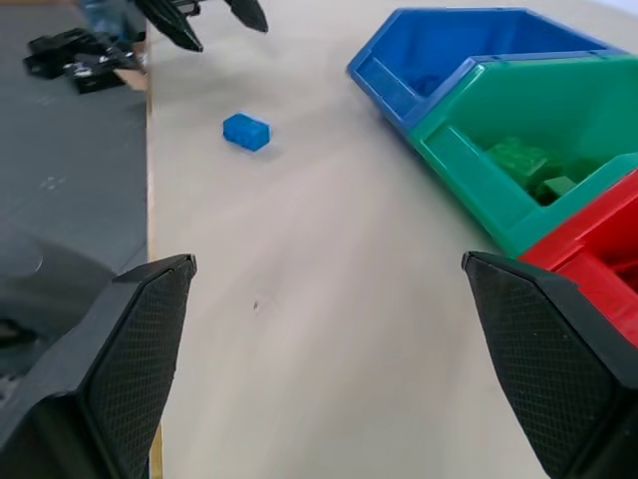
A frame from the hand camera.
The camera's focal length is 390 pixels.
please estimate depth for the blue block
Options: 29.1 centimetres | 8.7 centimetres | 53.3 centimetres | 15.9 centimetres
29.1 centimetres

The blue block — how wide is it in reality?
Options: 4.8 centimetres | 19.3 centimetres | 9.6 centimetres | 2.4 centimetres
2.4 centimetres

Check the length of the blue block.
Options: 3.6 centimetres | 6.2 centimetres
3.6 centimetres

